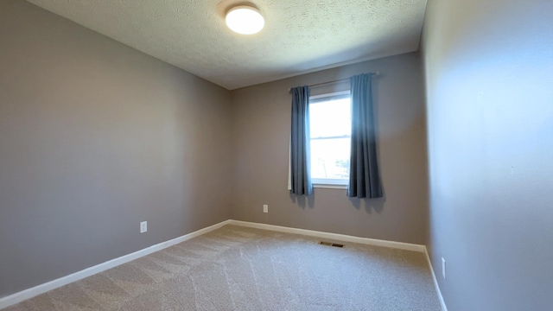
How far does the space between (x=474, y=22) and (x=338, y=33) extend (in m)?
1.65

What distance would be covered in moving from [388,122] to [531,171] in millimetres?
2488

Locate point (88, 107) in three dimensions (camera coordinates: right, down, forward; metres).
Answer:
(-1.87, -0.48, 2.26)

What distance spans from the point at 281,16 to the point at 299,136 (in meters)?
1.65

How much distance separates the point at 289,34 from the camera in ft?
7.93

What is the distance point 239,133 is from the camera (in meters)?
4.04

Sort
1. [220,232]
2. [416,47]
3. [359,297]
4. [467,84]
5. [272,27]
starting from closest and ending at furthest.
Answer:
[467,84] → [359,297] → [272,27] → [416,47] → [220,232]

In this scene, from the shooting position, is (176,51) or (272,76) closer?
(176,51)

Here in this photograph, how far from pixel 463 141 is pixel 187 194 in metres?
3.15

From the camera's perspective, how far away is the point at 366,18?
7.09 ft

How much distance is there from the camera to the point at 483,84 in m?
0.88

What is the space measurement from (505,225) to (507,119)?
34 centimetres

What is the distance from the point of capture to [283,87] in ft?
12.0

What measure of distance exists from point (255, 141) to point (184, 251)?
1.95m

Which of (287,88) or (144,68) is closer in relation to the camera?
(144,68)

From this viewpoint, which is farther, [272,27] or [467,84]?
[272,27]

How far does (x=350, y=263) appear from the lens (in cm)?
244

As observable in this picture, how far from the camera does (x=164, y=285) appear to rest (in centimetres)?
203

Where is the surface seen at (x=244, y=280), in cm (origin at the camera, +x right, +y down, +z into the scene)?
(-29, 116, 211)

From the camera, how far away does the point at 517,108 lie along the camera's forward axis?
650mm

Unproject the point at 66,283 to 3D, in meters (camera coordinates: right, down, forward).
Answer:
(-1.90, 1.16, 2.06)

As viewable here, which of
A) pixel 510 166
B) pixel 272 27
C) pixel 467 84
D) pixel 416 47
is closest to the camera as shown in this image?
pixel 510 166

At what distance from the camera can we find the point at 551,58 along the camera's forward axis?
1.69 ft
